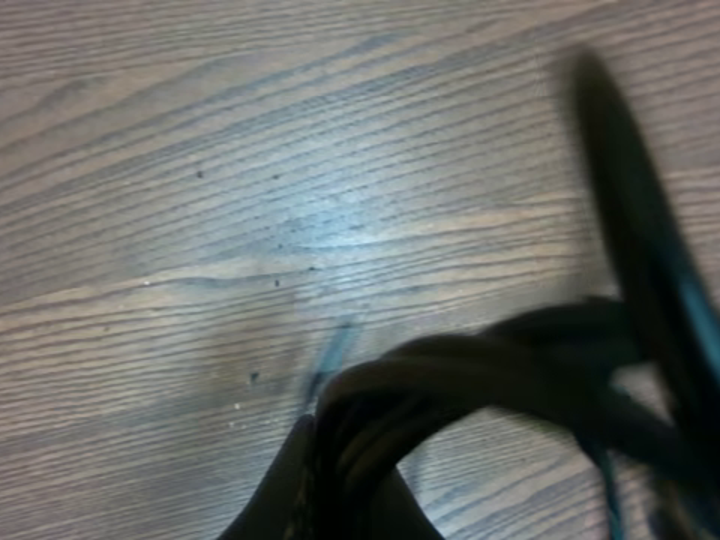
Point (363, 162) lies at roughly 29.9 centimetres from the camera.
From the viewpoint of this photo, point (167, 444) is 27.1 centimetres away.
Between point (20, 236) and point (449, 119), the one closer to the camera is point (20, 236).
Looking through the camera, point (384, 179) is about 30.1 centimetres away.
